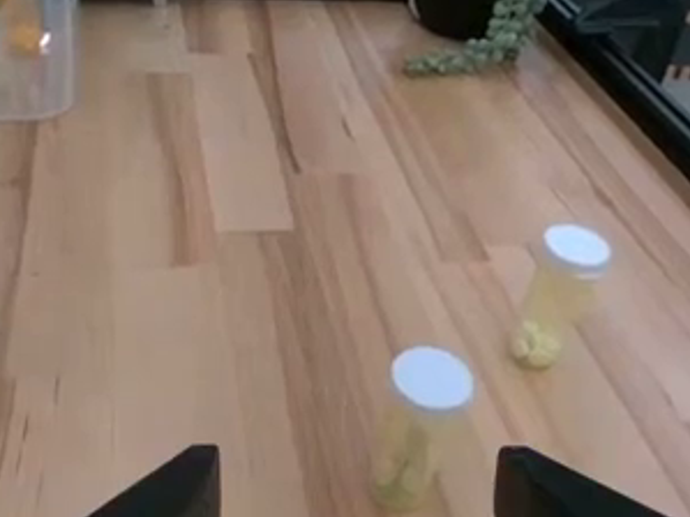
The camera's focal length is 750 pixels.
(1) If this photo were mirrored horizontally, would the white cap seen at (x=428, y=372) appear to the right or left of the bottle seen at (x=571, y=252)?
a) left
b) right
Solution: b)
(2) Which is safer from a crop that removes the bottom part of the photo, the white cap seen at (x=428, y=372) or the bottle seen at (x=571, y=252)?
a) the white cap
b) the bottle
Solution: b)
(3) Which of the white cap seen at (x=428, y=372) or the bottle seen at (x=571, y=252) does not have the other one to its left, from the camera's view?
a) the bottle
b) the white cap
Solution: b)
